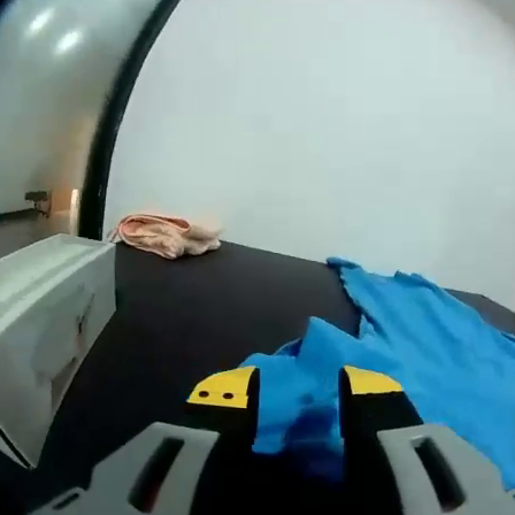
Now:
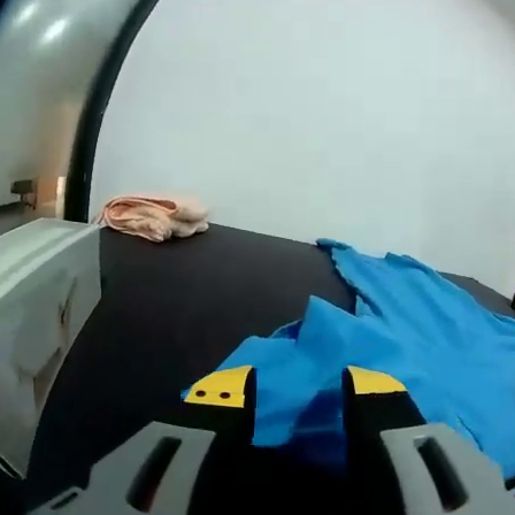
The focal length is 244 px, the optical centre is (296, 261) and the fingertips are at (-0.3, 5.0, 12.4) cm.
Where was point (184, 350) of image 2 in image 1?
[192, 365]
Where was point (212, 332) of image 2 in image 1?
[219, 349]
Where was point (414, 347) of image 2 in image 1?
[416, 367]
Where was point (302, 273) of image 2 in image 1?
[310, 291]
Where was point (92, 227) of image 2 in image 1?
[108, 244]
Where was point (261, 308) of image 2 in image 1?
[268, 326]
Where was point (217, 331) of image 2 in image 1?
[224, 348]
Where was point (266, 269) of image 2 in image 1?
[274, 288]
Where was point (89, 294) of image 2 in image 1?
[104, 307]
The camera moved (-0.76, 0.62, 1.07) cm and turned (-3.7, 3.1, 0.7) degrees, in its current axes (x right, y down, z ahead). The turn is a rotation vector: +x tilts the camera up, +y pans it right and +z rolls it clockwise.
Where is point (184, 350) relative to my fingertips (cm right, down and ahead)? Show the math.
Same point in image 1: (192, 365)
Lens distortion: too large to triangulate
Depth ≈ 14.6 cm
Right of the camera ≈ -7.6 cm
Down from the camera ≈ 6.0 cm
Offset = (right, down, depth) - fingertips = (-7.6, 6.0, 14.6) - (-0.3, 5.0, 12.4) = (-7.3, 1.0, 2.2) cm
If I closed now, would that point be between the fingertips? no
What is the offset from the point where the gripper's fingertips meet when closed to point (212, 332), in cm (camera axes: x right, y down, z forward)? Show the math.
Same point in image 1: (219, 349)
Lens distortion: small
Corrected for the turn = (219, 349) rotated by (3.7, -3.1, -0.7) degrees = (207, 334)
Disparity in x = 207 - 212 = -5 px, too small to triangulate
Depth ≈ 17.6 cm
Right of the camera ≈ -6.5 cm
Down from the camera ≈ 5.5 cm
Offset = (right, down, depth) - fingertips = (-6.5, 5.5, 17.6) - (-0.3, 5.0, 12.4) = (-6.2, 0.5, 5.2) cm
If I closed now, would that point be between the fingertips? no
